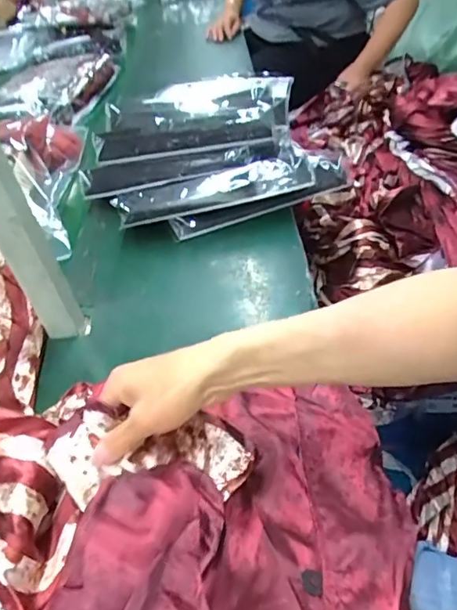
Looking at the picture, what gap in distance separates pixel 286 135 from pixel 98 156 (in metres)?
0.32

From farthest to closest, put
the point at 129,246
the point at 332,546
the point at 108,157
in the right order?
the point at 108,157 → the point at 129,246 → the point at 332,546

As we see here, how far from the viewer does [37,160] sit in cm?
90.1

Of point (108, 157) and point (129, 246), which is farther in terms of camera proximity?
point (108, 157)

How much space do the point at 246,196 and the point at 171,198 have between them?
0.364 feet

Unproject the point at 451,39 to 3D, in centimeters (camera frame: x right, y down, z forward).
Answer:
(74.7, -88.7, 165.8)

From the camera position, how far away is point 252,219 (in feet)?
2.53

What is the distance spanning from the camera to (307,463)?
0.45 m

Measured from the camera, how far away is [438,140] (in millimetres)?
1156

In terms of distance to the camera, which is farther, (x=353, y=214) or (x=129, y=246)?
(x=353, y=214)

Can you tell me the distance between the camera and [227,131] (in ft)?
2.56

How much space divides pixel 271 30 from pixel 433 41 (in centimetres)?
58.0

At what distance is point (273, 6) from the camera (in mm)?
1456

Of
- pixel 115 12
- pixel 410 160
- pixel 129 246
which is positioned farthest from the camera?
pixel 115 12

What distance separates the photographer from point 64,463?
445 mm

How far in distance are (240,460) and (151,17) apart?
2.19 metres

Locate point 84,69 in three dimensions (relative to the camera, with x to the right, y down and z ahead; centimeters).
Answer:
(-37.0, -60.4, 126.6)

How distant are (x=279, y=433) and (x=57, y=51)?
5.031 ft

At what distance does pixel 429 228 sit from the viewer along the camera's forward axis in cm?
92.1

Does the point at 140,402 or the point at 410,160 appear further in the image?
the point at 410,160

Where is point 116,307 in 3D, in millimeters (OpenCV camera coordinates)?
(-152, 3, 670)

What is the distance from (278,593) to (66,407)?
288 mm

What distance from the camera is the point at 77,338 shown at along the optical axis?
2.064 feet
